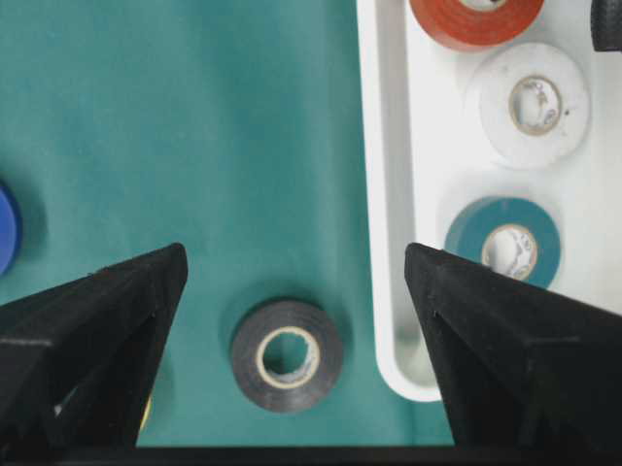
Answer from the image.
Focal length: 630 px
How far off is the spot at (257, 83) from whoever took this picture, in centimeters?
36.4 centimeters
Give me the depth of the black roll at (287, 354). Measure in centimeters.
38.3 centimeters
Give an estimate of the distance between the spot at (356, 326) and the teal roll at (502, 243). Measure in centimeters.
10.8 centimeters
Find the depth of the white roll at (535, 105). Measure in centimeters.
39.9 centimeters
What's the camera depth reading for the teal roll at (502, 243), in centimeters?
40.2 centimeters
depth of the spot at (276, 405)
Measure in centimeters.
36.7 centimeters
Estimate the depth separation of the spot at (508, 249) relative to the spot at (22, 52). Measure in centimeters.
6.7 centimeters
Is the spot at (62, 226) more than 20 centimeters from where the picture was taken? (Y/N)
Y
